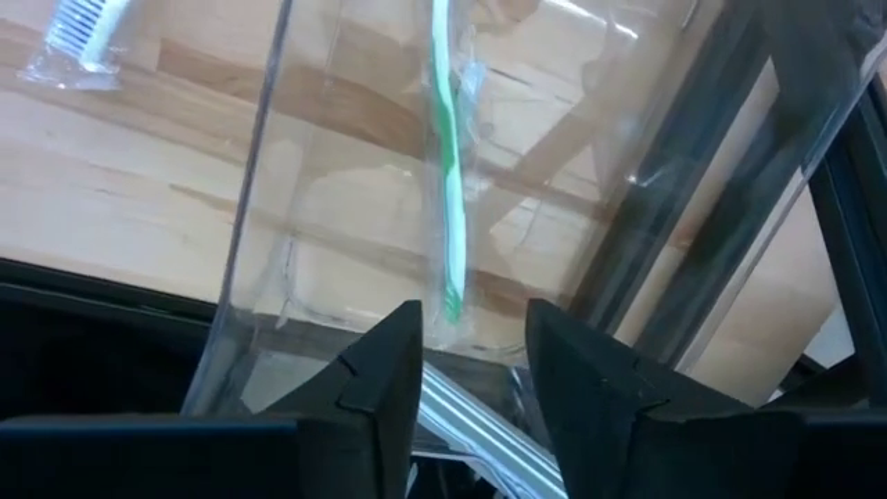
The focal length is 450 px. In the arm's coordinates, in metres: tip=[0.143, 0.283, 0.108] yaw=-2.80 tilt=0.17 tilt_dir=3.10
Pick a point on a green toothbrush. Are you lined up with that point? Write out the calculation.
Green toothbrush: at (452, 194)
Going straight down, the gripper lands at: (426, 187)
Gap right in the picture ≈ 0.012 m
Gap up in the picture ≈ -0.003 m
Picture right, in the arm's axes = (cos(yaw), sin(yaw)) = (cos(-2.80), sin(-2.80)) = (-0.942, -0.335)
Picture up, in the arm's axes = (-sin(yaw), cos(yaw)) = (0.335, -0.942)
Move = gap right * picture right + gap up * picture up = 0.012 * (-0.942, -0.335) + (-0.003) * (0.335, -0.942) = (-0.012, -0.001) m
Goal = tip + move = (0.143, 0.283) + (-0.012, -0.001) = (0.131, 0.282) m
Length of the move = sqrt((-0.012)^2 + (-0.001)^2) = 0.012 m
Lined up (within 0.02 m)? 0.012 < 0.02, so yes
